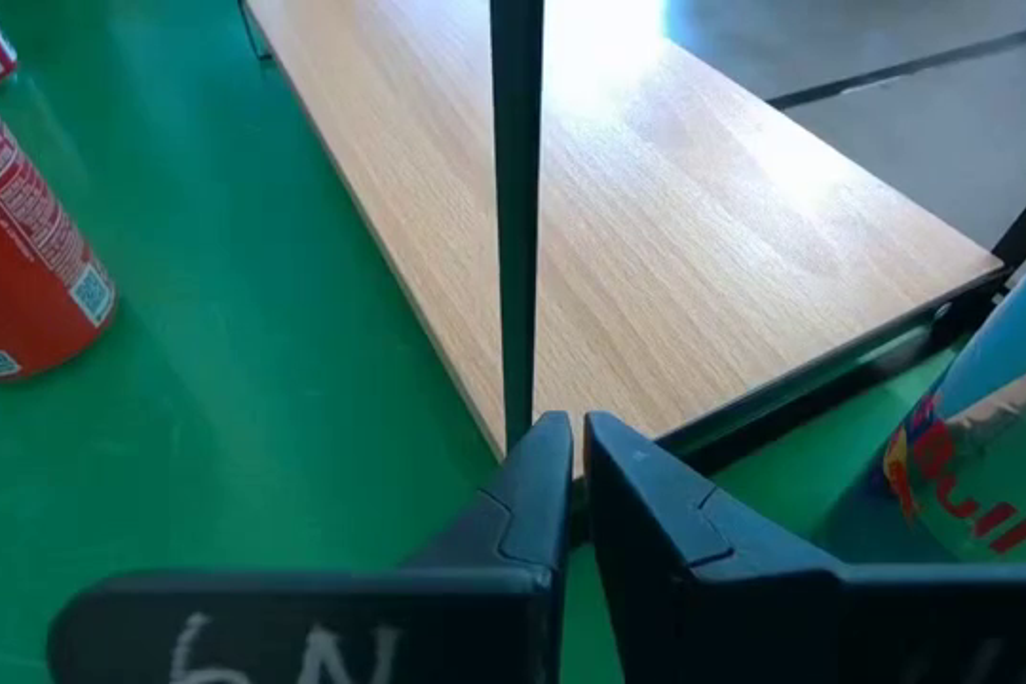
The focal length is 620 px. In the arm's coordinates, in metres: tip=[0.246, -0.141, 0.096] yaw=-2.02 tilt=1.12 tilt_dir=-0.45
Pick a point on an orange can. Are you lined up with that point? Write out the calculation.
Orange can: pixel (21, 291)
Going straight down, the gripper lands at: (567, 639)
Offset right in the image: about -0.192 m
Offset up in the image: about 0.102 m
Image right, in the arm's axes = (cos(yaw), sin(yaw)) = (cos(-2.02), sin(-2.02)) = (-0.434, -0.901)
Image up, in the arm's axes = (-sin(yaw), cos(yaw)) = (0.901, -0.434)
Move = offset right * image right + offset up * image up = -0.192 * (-0.434, -0.901) + 0.102 * (0.901, -0.434) = (0.175, 0.129) m
Target = tip + move = (0.246, -0.141) + (0.175, 0.129) = (0.421, -0.012) m
Length of the move = sqrt(0.175^2 + 0.129^2) = 0.217 m
Lined up (within 0.02 m)? 0.217 >= 0.02, so no
